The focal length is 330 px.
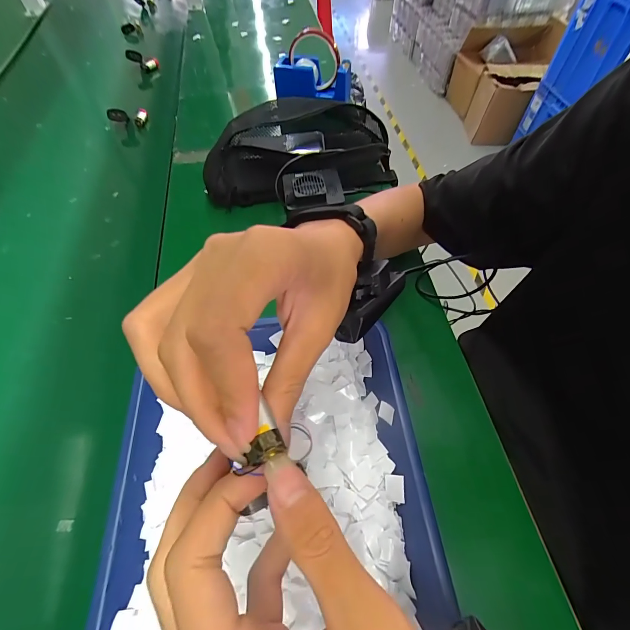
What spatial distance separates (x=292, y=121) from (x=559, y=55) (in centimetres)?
165.3

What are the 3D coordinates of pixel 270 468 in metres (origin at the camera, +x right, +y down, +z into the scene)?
(-0.017, 0.060, 0.127)

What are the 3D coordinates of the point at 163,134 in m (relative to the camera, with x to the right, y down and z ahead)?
(-0.299, -0.355, 0.644)

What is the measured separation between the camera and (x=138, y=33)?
2.750 ft

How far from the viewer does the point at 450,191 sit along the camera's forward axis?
0.312 m

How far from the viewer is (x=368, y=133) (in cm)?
55.9

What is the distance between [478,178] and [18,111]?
861 millimetres

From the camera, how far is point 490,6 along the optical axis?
6.289ft

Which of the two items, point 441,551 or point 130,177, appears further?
point 130,177

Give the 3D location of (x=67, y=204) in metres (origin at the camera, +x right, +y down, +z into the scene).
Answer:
(-0.382, -0.171, 0.505)

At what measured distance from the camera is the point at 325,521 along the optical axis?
11.7 cm

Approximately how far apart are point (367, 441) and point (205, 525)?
0.206m

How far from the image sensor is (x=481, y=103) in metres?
1.767

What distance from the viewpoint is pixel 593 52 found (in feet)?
4.115

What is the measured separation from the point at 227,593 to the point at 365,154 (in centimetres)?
48.2

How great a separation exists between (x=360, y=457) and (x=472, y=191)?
256 mm

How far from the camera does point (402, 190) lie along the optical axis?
34.8cm

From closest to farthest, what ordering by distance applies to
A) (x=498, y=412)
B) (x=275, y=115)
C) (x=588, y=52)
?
(x=498, y=412) → (x=275, y=115) → (x=588, y=52)

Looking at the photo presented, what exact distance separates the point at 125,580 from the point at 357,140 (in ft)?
2.125

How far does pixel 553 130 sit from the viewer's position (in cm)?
24.4

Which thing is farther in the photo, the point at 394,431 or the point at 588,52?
the point at 588,52

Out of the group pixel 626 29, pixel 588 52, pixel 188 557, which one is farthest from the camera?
pixel 588 52

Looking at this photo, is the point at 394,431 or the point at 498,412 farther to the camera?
the point at 498,412
